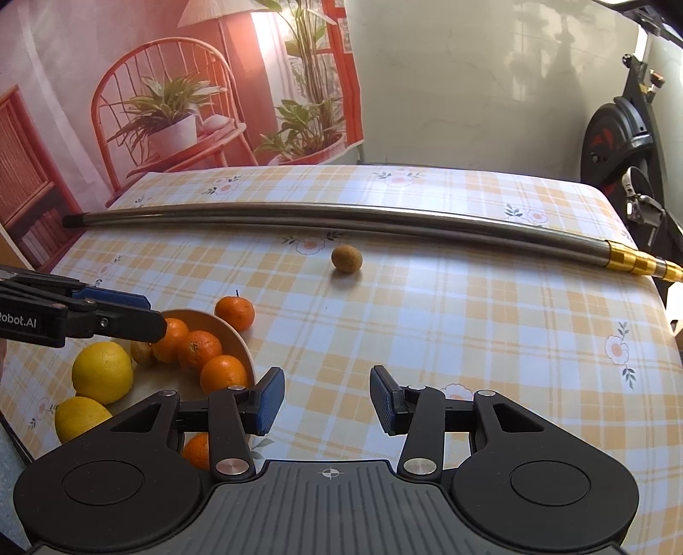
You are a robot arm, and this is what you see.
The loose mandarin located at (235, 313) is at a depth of 260 mm.
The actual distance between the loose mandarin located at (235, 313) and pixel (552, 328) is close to 274 mm.
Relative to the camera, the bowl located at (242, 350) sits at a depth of 234 mm.
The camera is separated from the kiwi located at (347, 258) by 293 mm.
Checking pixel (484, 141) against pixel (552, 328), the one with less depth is pixel (552, 328).
